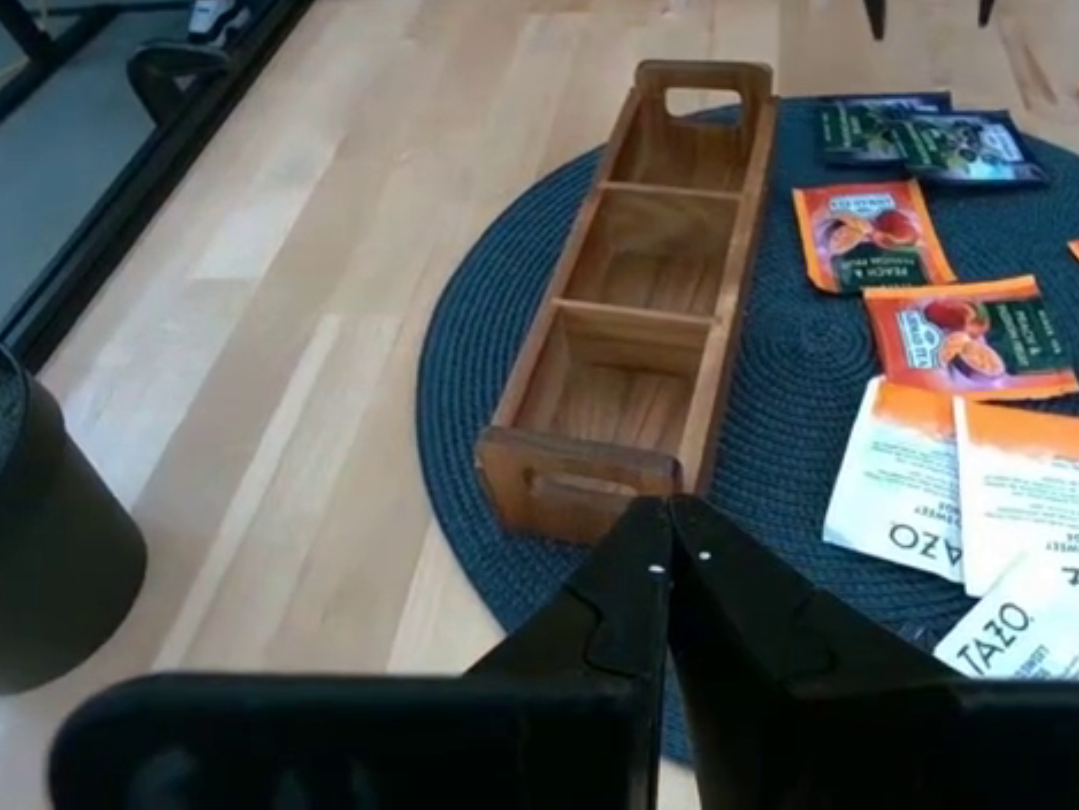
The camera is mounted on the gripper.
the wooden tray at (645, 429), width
about 76 millimetres
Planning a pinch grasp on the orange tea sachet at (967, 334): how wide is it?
about 75 millimetres
